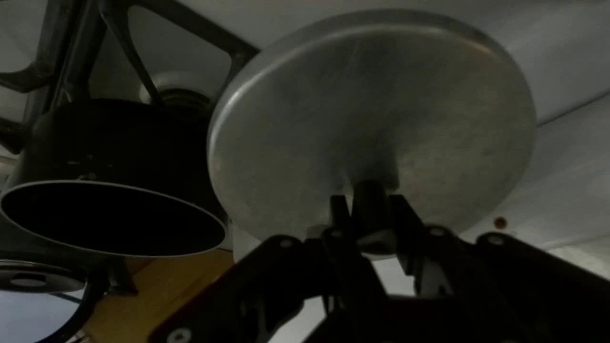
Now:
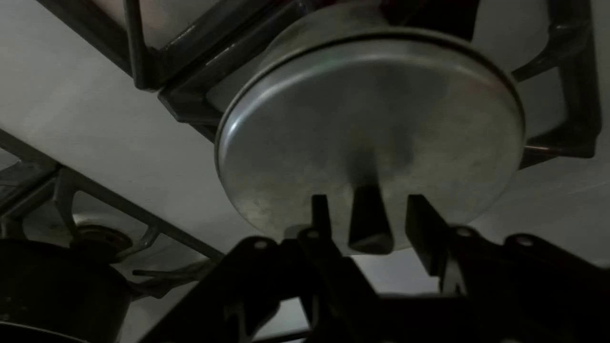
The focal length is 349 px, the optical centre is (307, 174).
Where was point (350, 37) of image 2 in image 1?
out of view
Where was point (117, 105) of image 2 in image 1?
out of view
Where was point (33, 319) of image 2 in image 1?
[125, 177]
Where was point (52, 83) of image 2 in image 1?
out of view
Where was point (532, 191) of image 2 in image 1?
out of view
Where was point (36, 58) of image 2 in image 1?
out of view
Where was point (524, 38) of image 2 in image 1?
out of view
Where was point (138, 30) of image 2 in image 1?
out of view
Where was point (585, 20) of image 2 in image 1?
out of view
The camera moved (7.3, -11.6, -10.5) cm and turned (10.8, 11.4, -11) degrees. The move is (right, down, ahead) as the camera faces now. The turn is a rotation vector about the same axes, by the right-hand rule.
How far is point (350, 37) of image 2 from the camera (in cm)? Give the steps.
Match in image 1: out of view, so can't triangulate
Estimated depth ≈ 13.2 cm
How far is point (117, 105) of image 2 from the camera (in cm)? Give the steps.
Match in image 1: out of view, so can't triangulate
Estimated depth ≈ 26.9 cm
